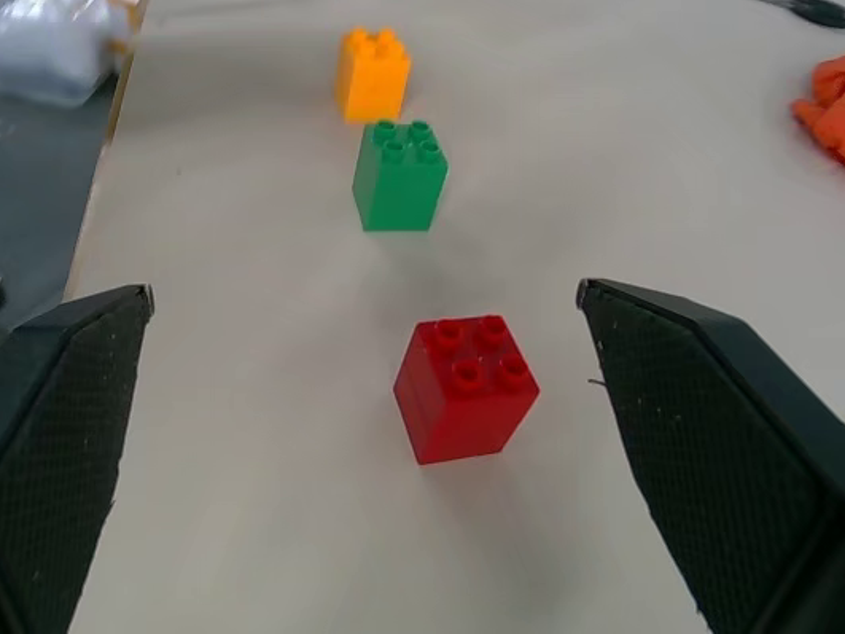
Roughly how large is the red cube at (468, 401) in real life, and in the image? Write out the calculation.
Physical size ≈ 4.7 cm
Opposite edges: (455, 319), (477, 456)
Apparent size = √((477 - 455)² + (456 - 319)²) = 139 px
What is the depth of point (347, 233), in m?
0.279
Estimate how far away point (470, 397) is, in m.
0.182
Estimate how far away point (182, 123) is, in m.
0.320
